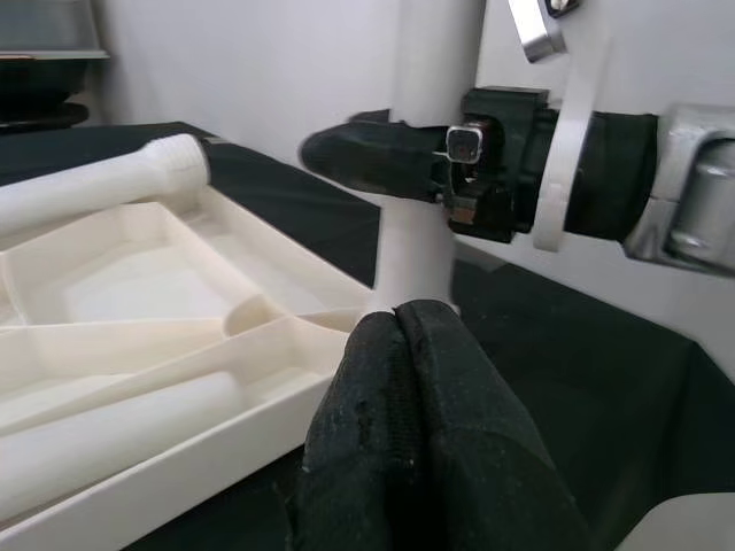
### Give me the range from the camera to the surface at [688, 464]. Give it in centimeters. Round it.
Approximately 25cm.

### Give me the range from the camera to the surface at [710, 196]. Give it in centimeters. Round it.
Approximately 15cm.

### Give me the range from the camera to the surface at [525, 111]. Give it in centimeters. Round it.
Approximately 17cm.

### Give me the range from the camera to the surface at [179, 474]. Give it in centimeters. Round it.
Approximately 18cm.

